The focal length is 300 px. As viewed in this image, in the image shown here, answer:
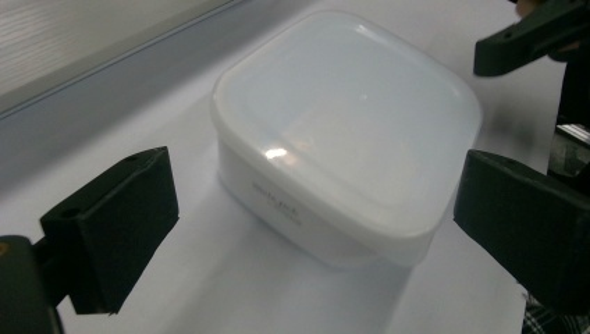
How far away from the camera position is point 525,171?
0.07 m

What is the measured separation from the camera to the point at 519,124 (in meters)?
0.28

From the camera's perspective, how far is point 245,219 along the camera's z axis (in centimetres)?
17.0

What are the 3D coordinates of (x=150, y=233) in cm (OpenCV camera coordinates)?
(-3.8, 1.8, 8.0)

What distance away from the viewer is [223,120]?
0.409ft

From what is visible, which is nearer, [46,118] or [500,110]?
[46,118]

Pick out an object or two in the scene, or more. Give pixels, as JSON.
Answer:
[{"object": "container", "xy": [348, 125]}]

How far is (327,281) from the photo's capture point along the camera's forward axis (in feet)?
0.53

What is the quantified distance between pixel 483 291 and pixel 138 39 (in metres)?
0.28

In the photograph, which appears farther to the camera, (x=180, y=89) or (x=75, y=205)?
(x=180, y=89)

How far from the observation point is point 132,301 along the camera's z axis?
0.449 ft

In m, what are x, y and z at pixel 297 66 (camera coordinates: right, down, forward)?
(0.001, -0.051, 0.151)

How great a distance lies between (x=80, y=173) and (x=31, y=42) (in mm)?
97

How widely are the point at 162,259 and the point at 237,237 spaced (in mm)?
38

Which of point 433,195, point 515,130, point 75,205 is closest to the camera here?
point 75,205

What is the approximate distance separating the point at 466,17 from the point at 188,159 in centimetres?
38.3

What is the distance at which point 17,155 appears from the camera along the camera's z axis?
6.36 inches

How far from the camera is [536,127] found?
28.1 cm
